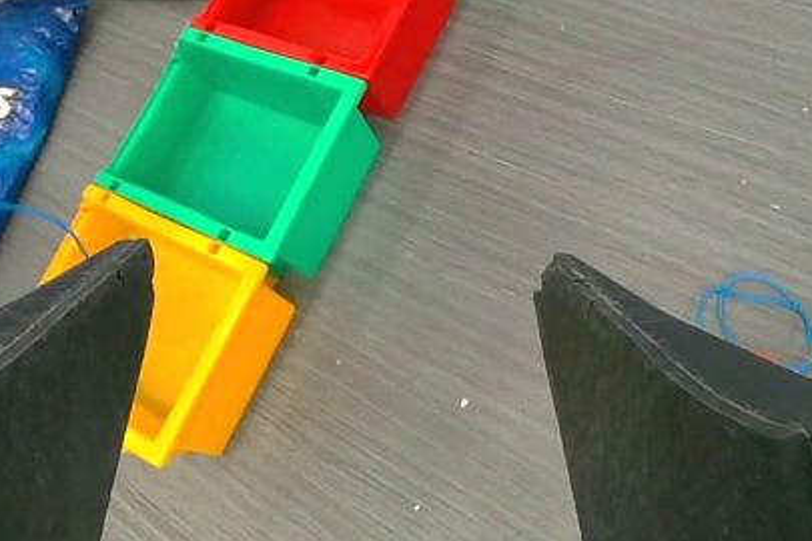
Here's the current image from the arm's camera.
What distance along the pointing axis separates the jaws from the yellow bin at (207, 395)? ~0.099 m
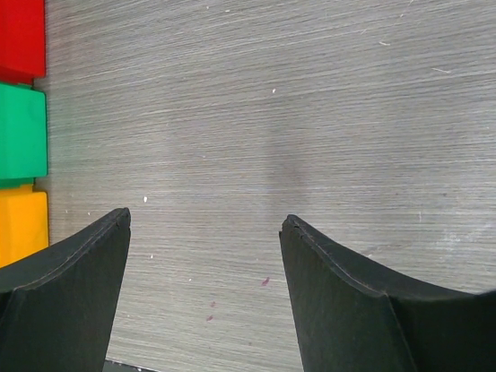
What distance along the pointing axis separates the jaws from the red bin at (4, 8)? ~0.292 m
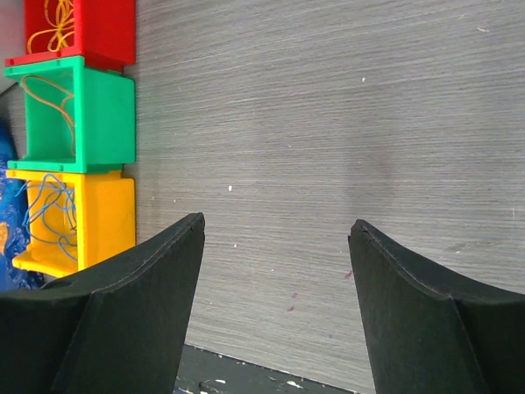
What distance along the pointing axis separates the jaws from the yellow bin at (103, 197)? ~0.150 m
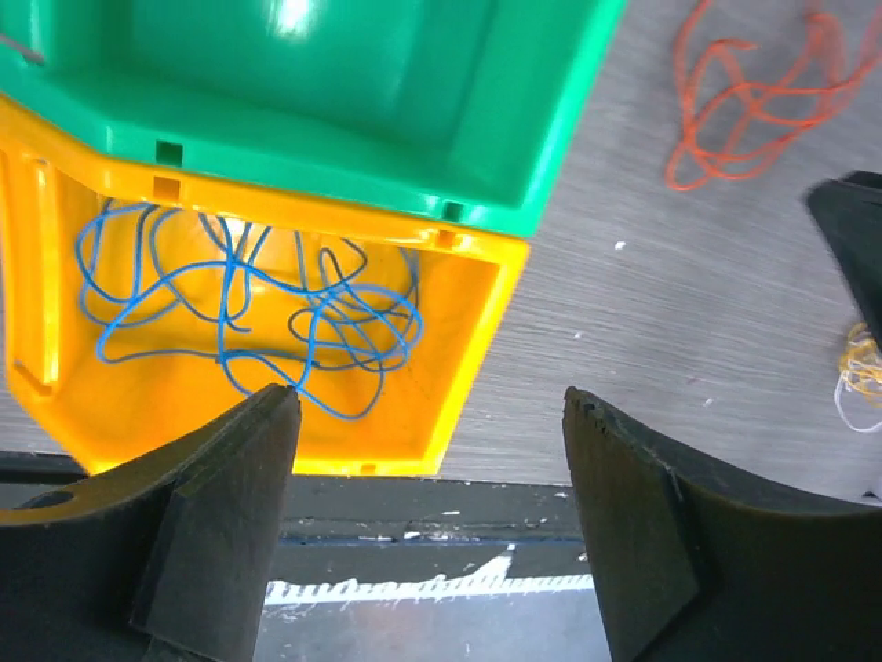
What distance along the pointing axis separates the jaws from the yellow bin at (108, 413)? ~0.032 m
